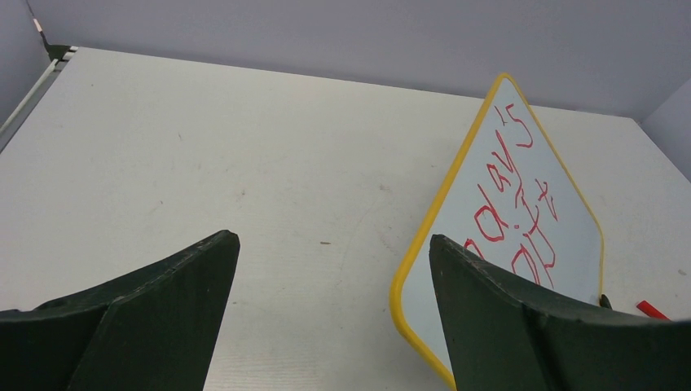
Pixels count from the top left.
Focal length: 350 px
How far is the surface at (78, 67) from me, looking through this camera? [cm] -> 54.3 centimetres
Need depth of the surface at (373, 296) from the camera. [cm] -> 39.9 centimetres
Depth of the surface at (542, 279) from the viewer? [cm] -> 33.8 centimetres
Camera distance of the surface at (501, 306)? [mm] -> 78 millimetres
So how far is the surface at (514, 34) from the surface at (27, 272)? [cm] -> 76.5 centimetres
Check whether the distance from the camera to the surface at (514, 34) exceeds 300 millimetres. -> Yes
